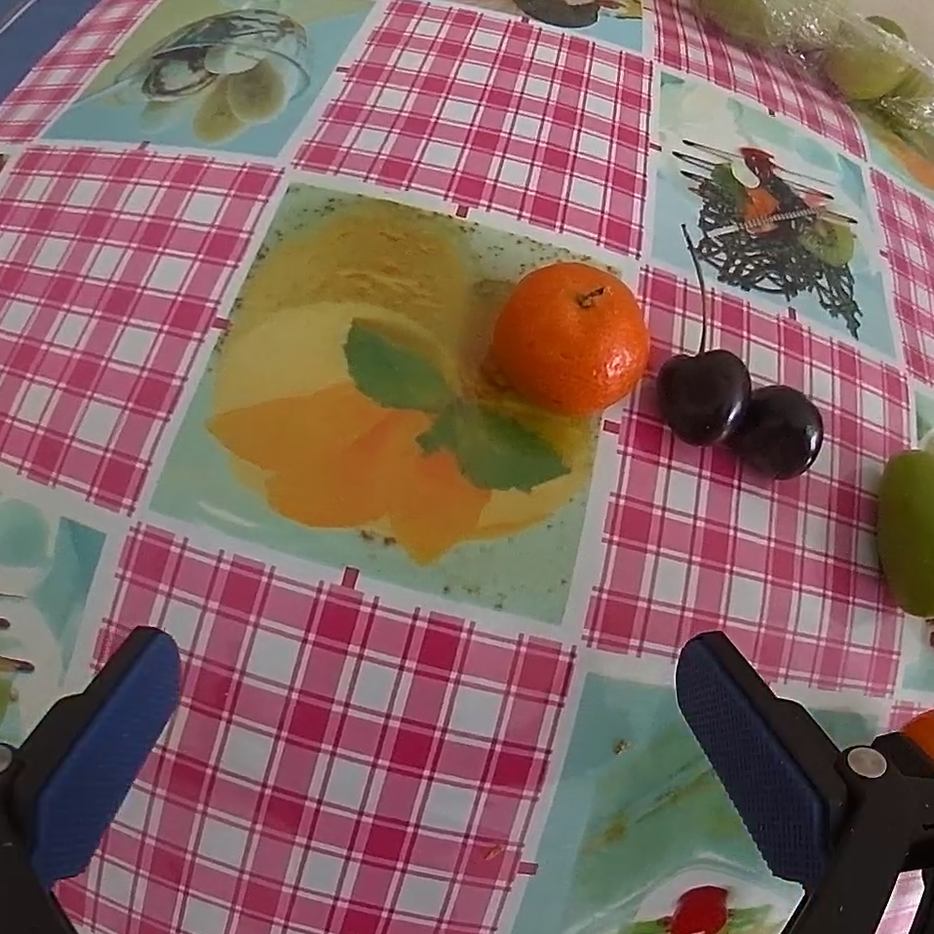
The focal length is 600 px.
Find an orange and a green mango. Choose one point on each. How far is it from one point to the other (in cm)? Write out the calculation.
Orange: pixel (572, 344), depth ≈ 13.7 cm
Green mango: pixel (925, 511), depth ≈ 13.5 cm
Difference across the image ≈ 12.6 cm
Depth difference = 13.7 - 13.5 = 0.2 cm
Straight-line distance = √(difference across the image² + depth difference²) = √(12.6² + 0.2²) = 12.6 cm
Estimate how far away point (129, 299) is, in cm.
16.8
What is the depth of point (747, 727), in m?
0.079
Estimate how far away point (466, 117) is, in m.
0.197
